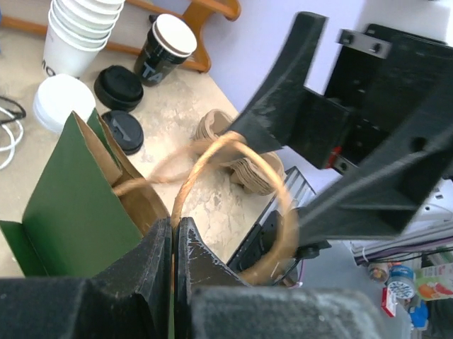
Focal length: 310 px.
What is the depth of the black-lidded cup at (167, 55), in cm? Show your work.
True span ≈ 7.7 cm
Edge pixels: (145, 41), (181, 63)
Span in pixels = sqrt((181 - 145)^2 + (63 - 41)^2) = 42 px
Distance from the camera = focal length * true span / span in pixels = 310 * 7.7 / 42 = 56.8 cm
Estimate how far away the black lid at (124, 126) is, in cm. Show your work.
True span ≈ 8.4 cm
Edge pixels: (114, 110), (138, 150)
Span in pixels = sqrt((138 - 114)^2 + (150 - 110)^2) = 47 px
Distance from the camera = focal length * true span / span in pixels = 310 * 8.4 / 47 = 55.4 cm
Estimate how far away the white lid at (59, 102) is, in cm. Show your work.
True span ≈ 9.1 cm
Edge pixels: (35, 113), (88, 89)
Span in pixels = sqrt((88 - 35)^2 + (113 - 89)^2) = 58 px
Distance from the camera = focal length * true span / span in pixels = 310 * 9.1 / 58 = 48.6 cm
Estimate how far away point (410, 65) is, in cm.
16.4
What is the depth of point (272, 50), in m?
0.730
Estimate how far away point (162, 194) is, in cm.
55.0
